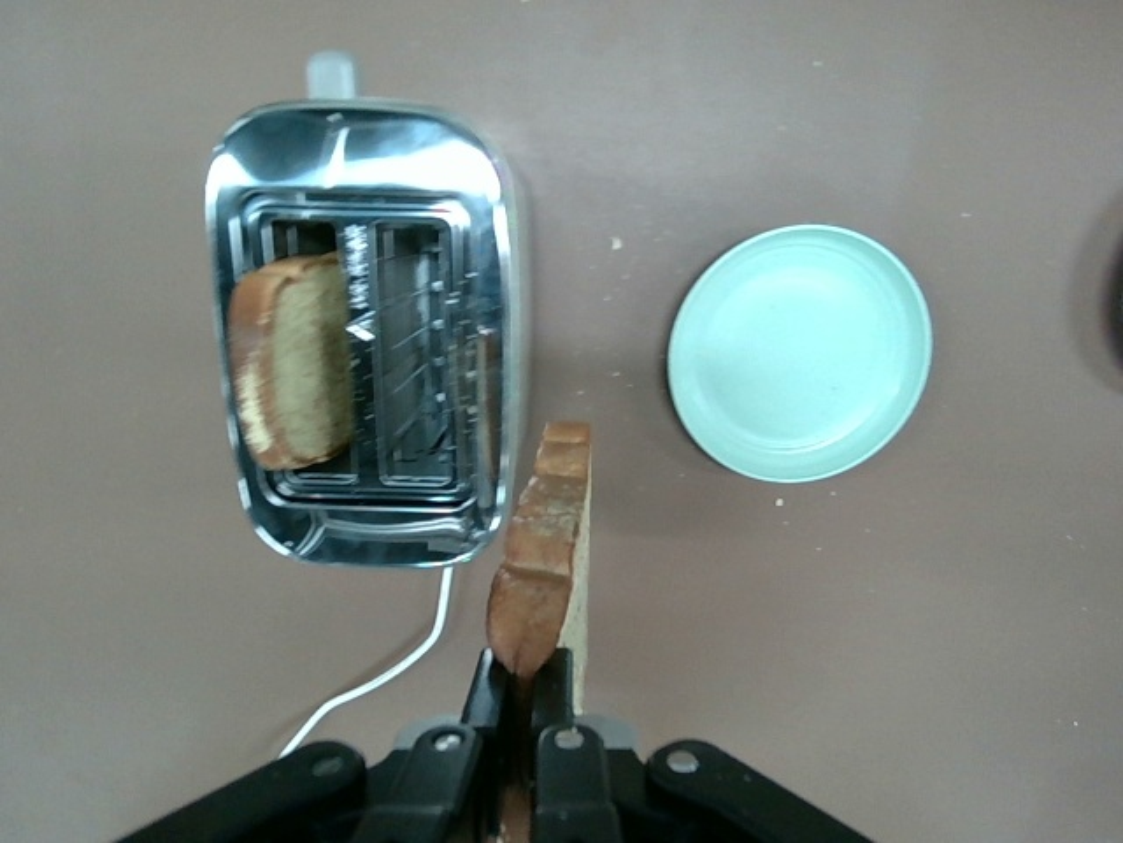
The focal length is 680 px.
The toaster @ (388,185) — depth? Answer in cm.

around 32.9 cm

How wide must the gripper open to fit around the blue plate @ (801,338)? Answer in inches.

around 7.8 in

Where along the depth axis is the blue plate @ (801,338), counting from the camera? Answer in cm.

around 52.9 cm

